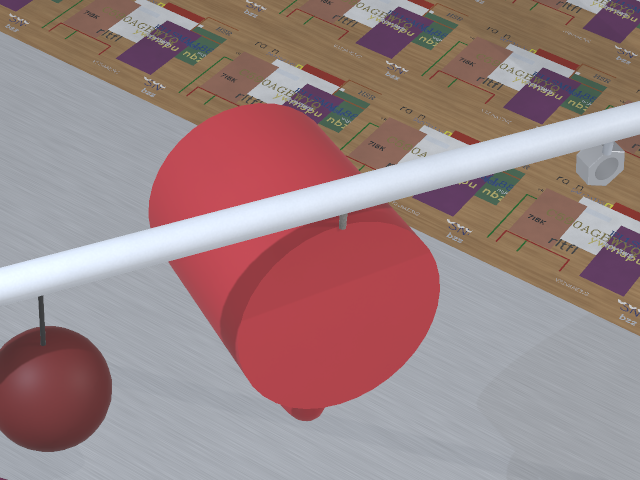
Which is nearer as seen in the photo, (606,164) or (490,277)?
(606,164)

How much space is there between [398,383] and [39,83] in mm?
351

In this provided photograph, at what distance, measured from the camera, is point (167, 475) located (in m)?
0.924

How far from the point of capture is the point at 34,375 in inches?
22.60

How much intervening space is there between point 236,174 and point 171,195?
3.4 cm

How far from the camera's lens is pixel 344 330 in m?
0.636

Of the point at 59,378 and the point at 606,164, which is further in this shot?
the point at 606,164

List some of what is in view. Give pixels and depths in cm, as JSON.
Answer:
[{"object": "mug", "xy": [302, 281], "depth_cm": 61.5}]

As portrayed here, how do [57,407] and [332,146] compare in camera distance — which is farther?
[332,146]

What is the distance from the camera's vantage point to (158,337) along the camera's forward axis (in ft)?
3.282

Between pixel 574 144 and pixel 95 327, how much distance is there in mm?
443

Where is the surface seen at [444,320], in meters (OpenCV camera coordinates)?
(0.073, 0.047, 1.027)

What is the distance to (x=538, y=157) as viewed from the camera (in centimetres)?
62.4

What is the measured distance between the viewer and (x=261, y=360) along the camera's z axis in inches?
24.65

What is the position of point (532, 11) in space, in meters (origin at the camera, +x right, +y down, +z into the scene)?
(0.326, -0.351, 2.676)

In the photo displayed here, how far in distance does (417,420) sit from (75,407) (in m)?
0.414

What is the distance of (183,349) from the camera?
3.263 ft

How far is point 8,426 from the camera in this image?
0.580 meters
